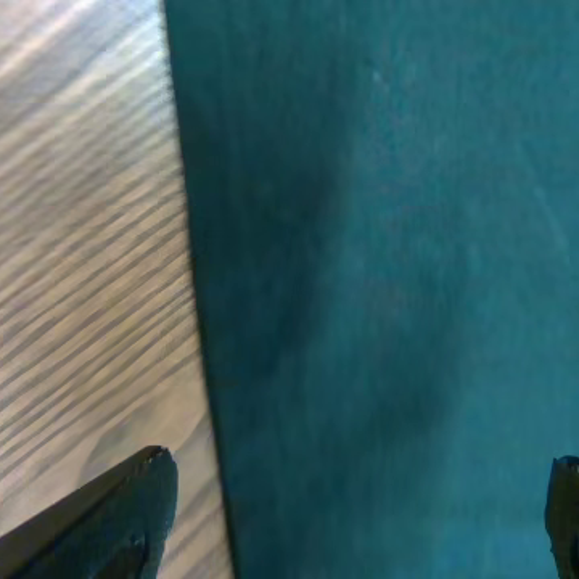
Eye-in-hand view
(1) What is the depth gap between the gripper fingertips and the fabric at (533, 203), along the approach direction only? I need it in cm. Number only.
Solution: 8.9
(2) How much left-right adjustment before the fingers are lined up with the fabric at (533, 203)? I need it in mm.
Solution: right 53
